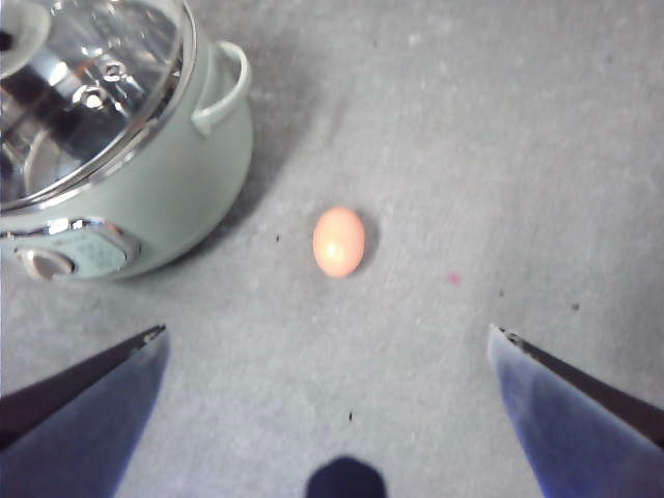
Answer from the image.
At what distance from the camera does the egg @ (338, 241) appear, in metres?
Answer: Roughly 0.368 m.
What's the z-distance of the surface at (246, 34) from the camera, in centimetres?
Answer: The surface at (246, 34) sits about 53.2 cm away.
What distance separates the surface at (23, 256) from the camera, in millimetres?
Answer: I'd say 339 mm.
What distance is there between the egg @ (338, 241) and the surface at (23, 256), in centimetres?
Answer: Looks like 23.0 cm.
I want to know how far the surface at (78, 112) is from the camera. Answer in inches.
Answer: About 17.6 in.
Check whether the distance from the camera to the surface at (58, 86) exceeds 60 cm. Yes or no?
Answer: No.
